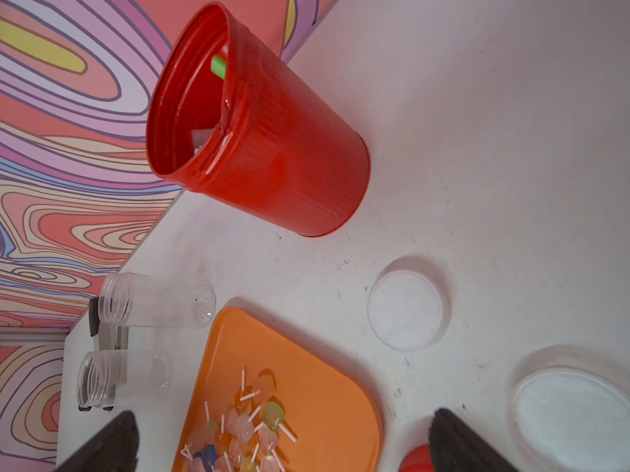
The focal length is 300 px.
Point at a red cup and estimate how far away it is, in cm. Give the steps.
Position in the image: (281, 161)
Edges: (201, 192), (303, 82)
Size in pixels = sqrt((303 - 201)^2 + (192 - 82)^2) = 150 px
Real size ≈ 10.2 cm
Distance = focal length * real size / size in pixels = 300 * 10.2 / 150 = 20.4 cm
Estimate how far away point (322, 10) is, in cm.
37.6
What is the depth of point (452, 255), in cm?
21.3
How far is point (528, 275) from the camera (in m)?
0.183
